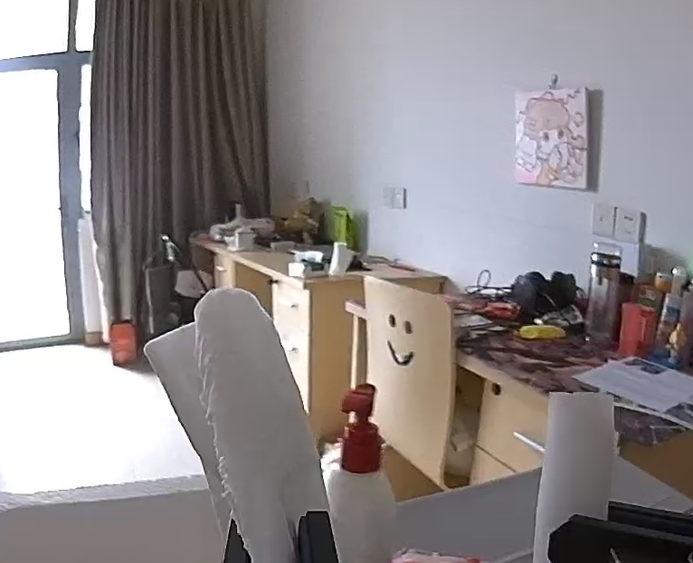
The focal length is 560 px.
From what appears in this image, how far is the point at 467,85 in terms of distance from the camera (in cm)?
182.1

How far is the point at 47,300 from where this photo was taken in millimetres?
3274

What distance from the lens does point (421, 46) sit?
2.032 metres

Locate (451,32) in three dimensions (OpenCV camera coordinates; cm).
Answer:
(39.5, -91.1, 185.9)

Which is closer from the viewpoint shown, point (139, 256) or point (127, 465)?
point (127, 465)

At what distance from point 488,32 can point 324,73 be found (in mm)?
1279

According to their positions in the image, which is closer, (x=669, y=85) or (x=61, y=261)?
(x=669, y=85)

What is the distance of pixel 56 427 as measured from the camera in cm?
216.2

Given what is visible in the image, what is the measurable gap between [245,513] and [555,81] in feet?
5.389

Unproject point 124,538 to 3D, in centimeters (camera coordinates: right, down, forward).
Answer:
(-11.0, 12.6, 24.1)

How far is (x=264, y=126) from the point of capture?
3.595 metres

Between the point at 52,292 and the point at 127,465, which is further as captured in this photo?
the point at 52,292

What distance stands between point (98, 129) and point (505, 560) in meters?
3.397

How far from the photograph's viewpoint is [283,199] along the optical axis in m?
3.412

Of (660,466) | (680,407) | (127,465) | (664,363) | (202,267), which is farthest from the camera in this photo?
(202,267)

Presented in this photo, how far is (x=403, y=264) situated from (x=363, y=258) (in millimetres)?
209

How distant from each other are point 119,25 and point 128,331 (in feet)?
6.437

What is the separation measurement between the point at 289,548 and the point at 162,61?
3668mm

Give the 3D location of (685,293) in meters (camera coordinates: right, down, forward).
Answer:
(0.757, -0.008, 1.082)

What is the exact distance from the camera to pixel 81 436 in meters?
2.098

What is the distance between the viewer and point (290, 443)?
0.391ft

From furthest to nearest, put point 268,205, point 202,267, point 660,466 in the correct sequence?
1. point 268,205
2. point 202,267
3. point 660,466

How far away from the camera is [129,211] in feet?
10.733
